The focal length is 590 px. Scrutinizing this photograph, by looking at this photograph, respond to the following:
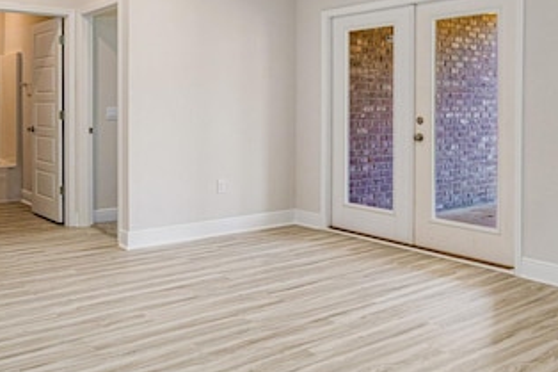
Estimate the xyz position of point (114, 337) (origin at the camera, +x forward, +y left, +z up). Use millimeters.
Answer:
(3179, 879, -793)

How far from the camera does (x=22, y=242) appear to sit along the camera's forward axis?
16.9 feet

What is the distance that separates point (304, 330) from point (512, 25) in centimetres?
270

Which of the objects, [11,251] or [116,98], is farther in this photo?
[116,98]

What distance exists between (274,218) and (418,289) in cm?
221

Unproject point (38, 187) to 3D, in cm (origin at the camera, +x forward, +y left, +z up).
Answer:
(645, 270, -2)

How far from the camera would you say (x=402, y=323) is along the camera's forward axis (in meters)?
3.55

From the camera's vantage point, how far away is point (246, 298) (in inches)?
153

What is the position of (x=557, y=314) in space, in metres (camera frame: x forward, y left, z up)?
(3.79, -1.61, -0.73)

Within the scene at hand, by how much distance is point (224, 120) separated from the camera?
18.4 feet

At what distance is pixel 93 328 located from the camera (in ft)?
10.8

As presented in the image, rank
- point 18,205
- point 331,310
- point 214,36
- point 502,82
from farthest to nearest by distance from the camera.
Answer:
point 18,205
point 214,36
point 502,82
point 331,310

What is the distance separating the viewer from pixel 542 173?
435cm

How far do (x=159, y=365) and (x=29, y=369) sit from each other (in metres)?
0.60

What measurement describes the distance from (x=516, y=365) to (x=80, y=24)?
186 inches

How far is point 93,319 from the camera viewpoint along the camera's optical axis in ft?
11.2

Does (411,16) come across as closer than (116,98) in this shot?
Yes

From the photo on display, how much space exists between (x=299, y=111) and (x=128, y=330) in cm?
344

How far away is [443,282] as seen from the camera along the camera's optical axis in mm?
4359

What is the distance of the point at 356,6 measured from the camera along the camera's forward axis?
17.8 ft

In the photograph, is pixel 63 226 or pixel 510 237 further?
pixel 63 226

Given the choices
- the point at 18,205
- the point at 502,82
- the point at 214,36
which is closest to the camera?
the point at 502,82

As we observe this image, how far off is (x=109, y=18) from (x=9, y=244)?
95.9 inches
